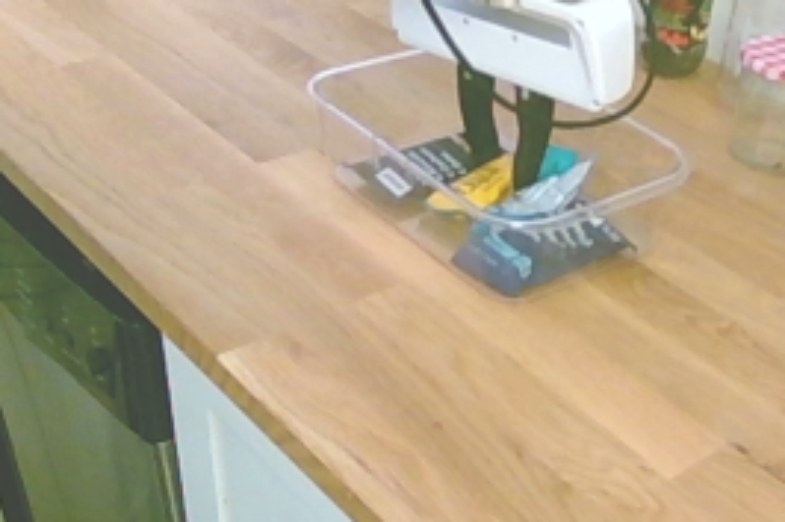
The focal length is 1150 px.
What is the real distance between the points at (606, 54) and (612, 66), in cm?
1.1
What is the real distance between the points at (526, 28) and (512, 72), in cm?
3.6
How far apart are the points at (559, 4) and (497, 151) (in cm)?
17.1
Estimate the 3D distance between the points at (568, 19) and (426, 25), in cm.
13.9
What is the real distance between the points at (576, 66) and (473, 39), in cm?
9.3
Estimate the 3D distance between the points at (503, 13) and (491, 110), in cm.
9.0
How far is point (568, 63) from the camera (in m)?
0.768
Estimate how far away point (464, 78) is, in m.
0.848
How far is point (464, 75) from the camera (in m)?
0.847
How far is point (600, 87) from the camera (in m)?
0.758
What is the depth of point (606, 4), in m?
0.743
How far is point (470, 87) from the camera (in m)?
0.849
